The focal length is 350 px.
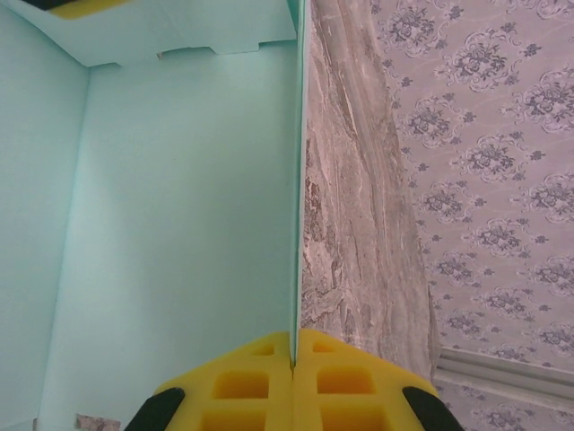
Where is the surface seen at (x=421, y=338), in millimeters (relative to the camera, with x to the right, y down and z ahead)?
(196, 181, 512)

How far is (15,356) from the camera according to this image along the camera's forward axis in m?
0.14

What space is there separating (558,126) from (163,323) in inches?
17.33

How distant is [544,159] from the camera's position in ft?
1.31

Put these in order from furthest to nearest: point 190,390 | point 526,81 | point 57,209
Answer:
point 526,81
point 57,209
point 190,390

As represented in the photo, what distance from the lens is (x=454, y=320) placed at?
589 mm

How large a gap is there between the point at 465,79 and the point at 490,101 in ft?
0.13

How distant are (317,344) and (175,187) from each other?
101mm

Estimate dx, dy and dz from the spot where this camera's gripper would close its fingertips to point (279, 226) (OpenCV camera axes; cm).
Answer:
(-0.5, -3.1, 5.0)

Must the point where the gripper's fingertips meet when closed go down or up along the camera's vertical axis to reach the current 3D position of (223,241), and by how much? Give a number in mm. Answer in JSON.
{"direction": "up", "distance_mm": 25}

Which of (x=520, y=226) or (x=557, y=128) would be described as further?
(x=520, y=226)

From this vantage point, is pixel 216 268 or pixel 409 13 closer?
pixel 216 268

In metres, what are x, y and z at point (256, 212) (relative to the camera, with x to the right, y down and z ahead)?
(-0.013, -0.001, 0.146)

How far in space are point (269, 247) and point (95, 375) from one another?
0.315 feet

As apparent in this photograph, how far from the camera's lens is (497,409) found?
544 mm

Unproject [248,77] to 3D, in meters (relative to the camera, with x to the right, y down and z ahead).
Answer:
(-0.017, -0.061, 0.154)

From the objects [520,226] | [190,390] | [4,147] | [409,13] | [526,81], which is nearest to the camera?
[190,390]

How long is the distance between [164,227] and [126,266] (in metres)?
0.03

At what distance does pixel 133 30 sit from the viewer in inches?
5.66

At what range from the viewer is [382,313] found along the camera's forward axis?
0.40 meters

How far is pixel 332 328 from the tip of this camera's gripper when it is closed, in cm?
23.5

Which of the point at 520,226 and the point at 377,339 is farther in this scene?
the point at 520,226

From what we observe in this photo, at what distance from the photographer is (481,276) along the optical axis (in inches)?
20.45

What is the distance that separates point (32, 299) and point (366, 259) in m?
0.30

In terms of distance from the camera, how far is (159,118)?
0.521 feet

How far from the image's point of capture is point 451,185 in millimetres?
474

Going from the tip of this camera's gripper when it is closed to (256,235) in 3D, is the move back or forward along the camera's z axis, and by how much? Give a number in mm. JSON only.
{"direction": "forward", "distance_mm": 52}
